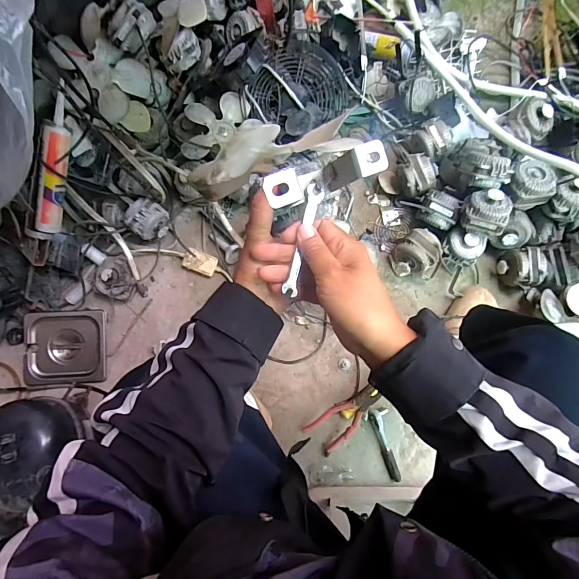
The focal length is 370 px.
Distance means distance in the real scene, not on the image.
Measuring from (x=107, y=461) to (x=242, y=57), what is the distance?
2.483 ft

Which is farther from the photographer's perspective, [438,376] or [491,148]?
[491,148]

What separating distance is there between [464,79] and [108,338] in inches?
40.23

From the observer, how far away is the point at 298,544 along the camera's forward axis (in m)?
0.309

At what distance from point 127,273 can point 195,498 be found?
585 mm

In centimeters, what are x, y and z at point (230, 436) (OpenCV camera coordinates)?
(-5.4, 13.3, 33.8)

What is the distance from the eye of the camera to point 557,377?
34.6cm

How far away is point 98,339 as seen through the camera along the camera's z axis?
2.685 feet

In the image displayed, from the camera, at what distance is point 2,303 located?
799mm

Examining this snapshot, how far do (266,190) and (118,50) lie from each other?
0.693 meters

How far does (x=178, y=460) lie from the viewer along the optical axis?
0.300 meters

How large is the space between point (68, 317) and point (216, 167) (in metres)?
0.675

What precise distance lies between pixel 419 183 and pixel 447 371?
0.614m

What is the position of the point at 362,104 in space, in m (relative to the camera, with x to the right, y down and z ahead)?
(0.176, -0.445, 0.897)

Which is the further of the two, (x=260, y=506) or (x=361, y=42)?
(x=361, y=42)

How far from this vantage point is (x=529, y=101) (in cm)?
82.3

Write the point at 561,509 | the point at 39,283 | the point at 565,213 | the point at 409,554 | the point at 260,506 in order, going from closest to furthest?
the point at 409,554
the point at 561,509
the point at 260,506
the point at 565,213
the point at 39,283

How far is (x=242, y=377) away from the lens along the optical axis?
33.8cm

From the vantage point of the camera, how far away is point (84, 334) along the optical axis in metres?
0.812

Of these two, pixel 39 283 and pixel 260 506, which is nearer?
pixel 260 506

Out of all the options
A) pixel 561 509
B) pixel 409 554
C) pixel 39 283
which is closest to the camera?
pixel 409 554

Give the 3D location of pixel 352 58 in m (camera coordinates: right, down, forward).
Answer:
(0.146, -0.532, 0.855)

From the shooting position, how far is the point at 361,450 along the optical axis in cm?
78.5
